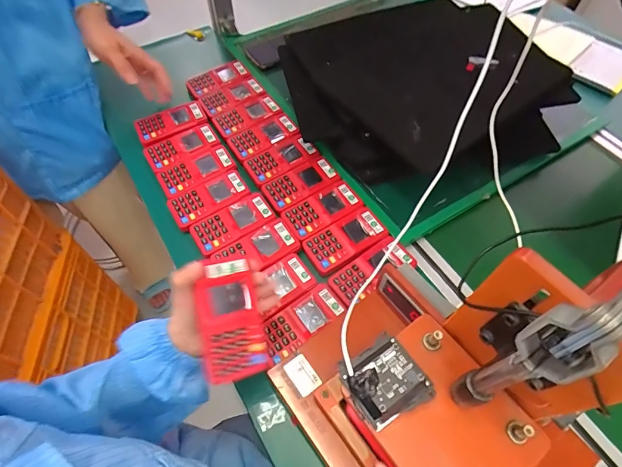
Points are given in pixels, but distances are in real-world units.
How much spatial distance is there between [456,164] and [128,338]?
0.476 metres

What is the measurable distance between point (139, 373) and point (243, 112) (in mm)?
469

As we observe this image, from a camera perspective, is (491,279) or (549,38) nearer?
(491,279)

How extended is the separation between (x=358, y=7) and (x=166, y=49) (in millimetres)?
444

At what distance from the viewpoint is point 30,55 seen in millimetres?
549

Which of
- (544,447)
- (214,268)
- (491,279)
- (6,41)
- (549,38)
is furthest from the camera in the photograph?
(549,38)

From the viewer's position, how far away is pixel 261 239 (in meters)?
0.551

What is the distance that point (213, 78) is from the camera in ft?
2.380

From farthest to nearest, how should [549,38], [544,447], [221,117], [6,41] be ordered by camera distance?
[549,38] → [221,117] → [6,41] → [544,447]

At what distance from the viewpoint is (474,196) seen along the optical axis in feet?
1.968

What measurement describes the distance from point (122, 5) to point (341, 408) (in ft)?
2.160

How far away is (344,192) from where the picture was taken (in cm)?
59.5

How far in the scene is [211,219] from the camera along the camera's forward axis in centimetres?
56.7

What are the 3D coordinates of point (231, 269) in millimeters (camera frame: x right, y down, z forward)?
(-82, 37, 392)

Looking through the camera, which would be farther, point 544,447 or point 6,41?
point 6,41

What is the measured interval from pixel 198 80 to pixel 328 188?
35.0 centimetres

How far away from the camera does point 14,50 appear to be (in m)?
0.537

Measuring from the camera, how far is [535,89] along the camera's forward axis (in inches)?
22.40

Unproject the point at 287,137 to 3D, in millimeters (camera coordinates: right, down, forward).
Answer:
(-41, -165, 655)

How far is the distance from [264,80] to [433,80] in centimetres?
36.4

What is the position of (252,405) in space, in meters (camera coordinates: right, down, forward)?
(-0.072, 0.211, 0.462)

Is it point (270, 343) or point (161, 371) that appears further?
point (270, 343)

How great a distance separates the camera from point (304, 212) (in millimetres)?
579
